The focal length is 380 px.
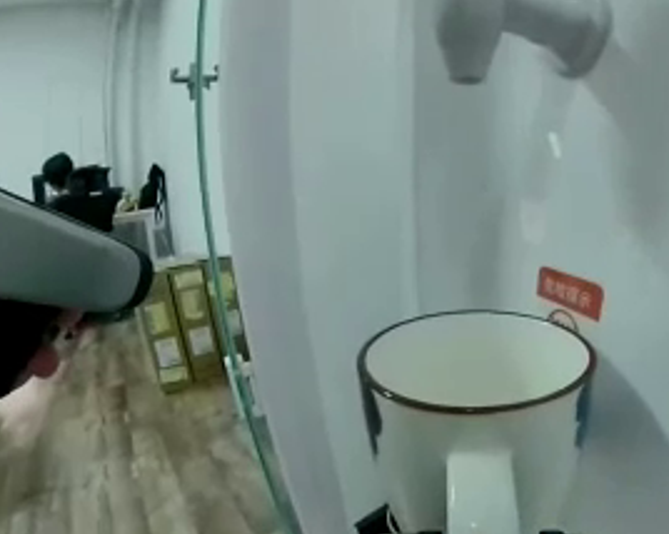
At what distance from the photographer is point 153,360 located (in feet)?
4.688

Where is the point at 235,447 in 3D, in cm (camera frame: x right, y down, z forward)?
(-30.5, 48.9, 104.4)

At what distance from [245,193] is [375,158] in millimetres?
175

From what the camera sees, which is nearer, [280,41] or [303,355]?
[280,41]

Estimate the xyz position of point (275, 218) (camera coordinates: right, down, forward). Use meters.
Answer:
(-0.071, -0.059, 0.488)

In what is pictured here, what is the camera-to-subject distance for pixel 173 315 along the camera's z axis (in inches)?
57.73

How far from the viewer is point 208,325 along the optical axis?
1543mm

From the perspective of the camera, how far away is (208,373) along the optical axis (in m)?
1.538

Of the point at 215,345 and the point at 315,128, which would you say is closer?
the point at 315,128

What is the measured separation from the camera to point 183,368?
1.483 metres

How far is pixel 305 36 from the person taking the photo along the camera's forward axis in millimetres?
467

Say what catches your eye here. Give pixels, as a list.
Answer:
- cup [473, 393]
- handle [483, 530]

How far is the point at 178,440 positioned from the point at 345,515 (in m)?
0.750

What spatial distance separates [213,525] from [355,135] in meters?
0.818

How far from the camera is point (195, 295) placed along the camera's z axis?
151.8cm

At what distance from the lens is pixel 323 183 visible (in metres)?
0.504

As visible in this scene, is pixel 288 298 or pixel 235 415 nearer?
pixel 288 298

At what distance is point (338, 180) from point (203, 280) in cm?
114.8
